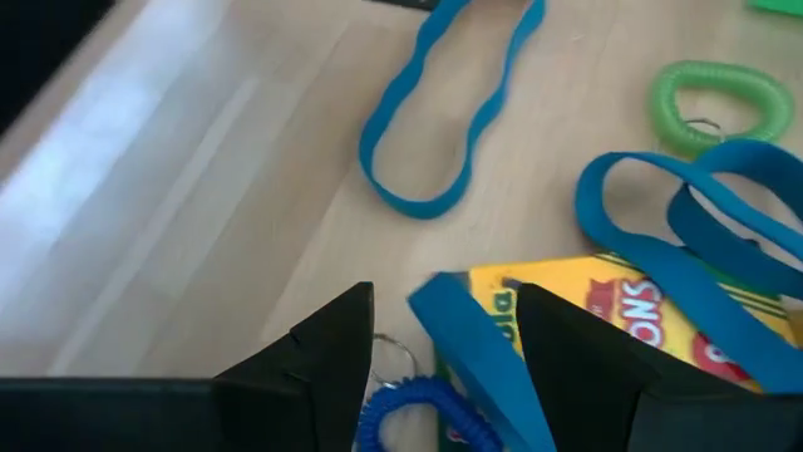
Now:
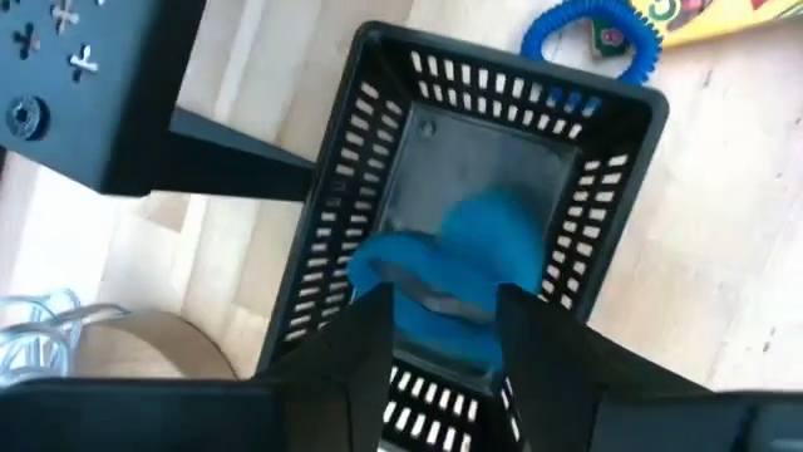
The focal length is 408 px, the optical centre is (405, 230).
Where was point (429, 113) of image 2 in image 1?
out of view
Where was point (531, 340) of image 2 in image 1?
on the gripper
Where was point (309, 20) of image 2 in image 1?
[144, 336]
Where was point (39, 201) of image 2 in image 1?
out of view
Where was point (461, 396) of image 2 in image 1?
out of view
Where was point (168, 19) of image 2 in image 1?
moved
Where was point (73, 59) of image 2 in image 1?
out of view
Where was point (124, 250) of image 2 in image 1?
out of view
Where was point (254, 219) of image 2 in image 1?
out of view
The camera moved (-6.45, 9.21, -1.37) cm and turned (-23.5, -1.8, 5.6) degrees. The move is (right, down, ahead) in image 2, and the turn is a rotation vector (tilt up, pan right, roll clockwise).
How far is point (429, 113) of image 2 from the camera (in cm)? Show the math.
Same point in image 1: out of view, so can't triangulate
Depth by eye: about 20.2 cm
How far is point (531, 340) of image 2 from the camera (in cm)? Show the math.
Same point in image 1: it moves with the camera, so can't triangulate
Depth by eye: about 8.3 cm
